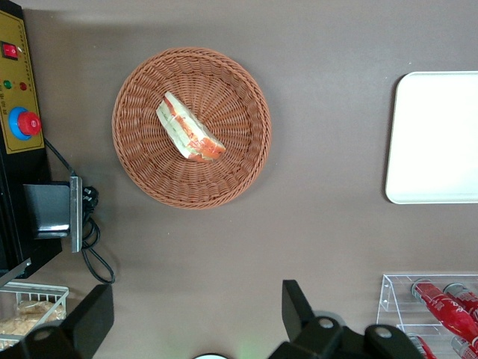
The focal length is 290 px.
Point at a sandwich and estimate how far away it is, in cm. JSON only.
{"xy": [188, 131], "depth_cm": 47.5}
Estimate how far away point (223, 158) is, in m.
0.58
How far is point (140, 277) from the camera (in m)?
0.67
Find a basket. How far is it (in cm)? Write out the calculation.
Location: (142, 164)
Edges: (191, 48), (191, 209)
Size in pixels = 209 - 48 = 161 px
Physical size ≈ 29.1 cm
Depth = focal length * physical size / size in pixels = 290 * 29.1 / 161 = 52.4 cm
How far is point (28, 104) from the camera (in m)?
0.53
